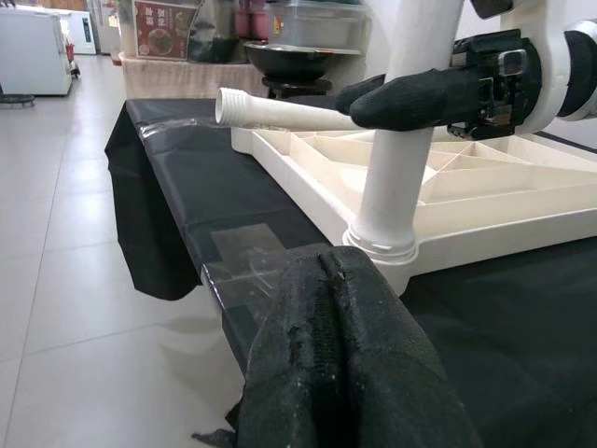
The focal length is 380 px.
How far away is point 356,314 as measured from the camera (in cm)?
6.7

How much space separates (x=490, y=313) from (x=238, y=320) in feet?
0.59

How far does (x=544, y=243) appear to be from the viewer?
0.36 m

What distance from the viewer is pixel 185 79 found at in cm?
141.3

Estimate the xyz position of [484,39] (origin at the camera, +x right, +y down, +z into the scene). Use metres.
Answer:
(0.099, -0.102, 0.212)

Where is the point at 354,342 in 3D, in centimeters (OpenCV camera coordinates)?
(0.8, 2.0, 6.4)

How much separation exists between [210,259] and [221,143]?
295mm

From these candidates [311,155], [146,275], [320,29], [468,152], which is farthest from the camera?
[320,29]

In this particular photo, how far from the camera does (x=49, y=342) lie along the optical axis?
1.09m

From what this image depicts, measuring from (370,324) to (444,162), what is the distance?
46.2 centimetres

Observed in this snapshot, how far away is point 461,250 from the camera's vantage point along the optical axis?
0.31 m

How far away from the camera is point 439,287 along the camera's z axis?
296 mm

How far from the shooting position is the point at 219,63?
1.46 metres

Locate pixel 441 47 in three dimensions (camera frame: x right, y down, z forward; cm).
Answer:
(7.5, -9.7, 21.0)

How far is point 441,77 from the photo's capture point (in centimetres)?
20.6

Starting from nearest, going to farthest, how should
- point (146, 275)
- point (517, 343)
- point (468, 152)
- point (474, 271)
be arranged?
point (517, 343) → point (474, 271) → point (468, 152) → point (146, 275)

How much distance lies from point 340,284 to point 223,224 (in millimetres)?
295

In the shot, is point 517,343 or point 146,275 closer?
point 517,343

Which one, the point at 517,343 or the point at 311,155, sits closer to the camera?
the point at 517,343

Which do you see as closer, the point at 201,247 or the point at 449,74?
the point at 449,74

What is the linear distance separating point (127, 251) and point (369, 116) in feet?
2.82

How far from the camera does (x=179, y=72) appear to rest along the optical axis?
4.575 ft

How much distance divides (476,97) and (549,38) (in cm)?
4.7
